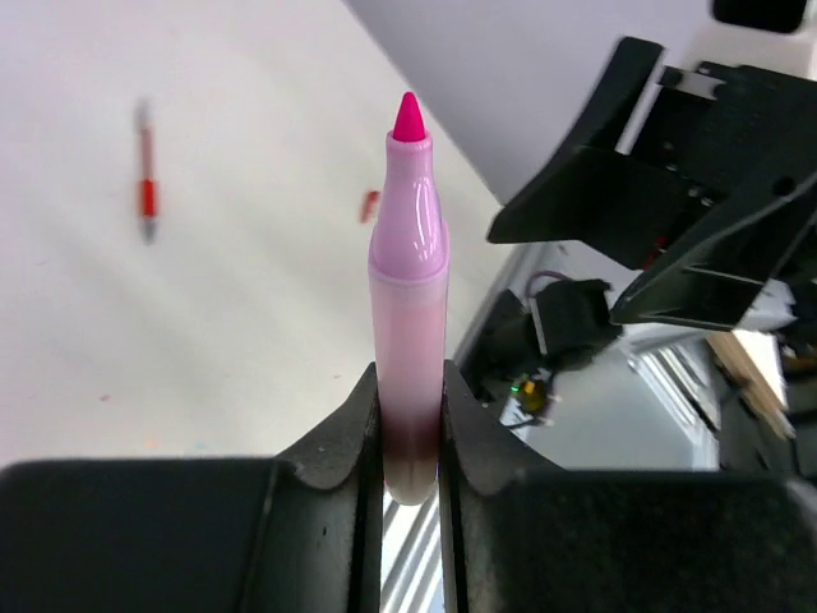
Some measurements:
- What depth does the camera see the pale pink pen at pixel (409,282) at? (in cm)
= 8.5
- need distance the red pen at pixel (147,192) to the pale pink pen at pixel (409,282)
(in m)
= 0.368
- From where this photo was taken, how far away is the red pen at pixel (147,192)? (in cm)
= 38.0
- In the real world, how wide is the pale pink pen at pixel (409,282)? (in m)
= 0.014
